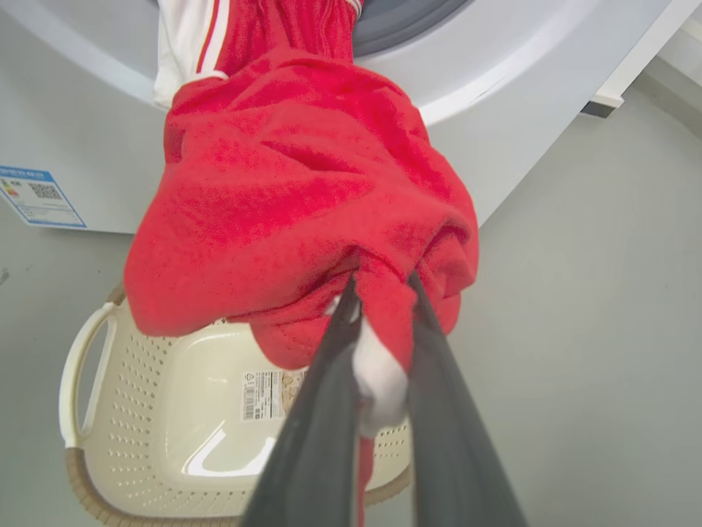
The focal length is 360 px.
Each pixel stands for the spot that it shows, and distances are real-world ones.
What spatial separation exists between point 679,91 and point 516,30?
1.54m

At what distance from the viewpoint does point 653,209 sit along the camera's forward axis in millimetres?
841

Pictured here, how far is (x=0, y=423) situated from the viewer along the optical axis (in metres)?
0.42

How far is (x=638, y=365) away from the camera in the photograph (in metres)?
0.61

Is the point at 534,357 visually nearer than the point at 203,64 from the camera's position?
No

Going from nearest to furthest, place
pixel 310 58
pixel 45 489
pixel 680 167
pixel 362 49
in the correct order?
pixel 310 58 < pixel 362 49 < pixel 45 489 < pixel 680 167

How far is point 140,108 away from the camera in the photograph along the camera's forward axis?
1.137 ft

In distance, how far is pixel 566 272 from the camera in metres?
0.68

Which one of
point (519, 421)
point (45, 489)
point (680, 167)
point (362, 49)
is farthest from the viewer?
point (680, 167)

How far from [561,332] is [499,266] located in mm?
161

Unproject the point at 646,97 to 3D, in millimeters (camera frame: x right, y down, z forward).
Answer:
(1068, -603, 1160)

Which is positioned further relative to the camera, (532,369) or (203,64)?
(532,369)

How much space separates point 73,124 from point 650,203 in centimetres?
115.2

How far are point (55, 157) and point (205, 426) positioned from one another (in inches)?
13.29

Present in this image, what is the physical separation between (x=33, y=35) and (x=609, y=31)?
46.5cm

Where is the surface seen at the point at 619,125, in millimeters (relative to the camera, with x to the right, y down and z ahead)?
(832, -429, 1013)

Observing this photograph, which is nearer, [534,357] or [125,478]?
[125,478]

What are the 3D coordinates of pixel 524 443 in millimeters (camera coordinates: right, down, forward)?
(253, 264, 506)

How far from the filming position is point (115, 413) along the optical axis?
35.8 cm

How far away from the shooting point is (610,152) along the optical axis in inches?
36.51

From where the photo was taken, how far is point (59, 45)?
0.30m

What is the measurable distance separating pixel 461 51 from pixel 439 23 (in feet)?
0.11

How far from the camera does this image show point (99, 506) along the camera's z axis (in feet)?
0.87
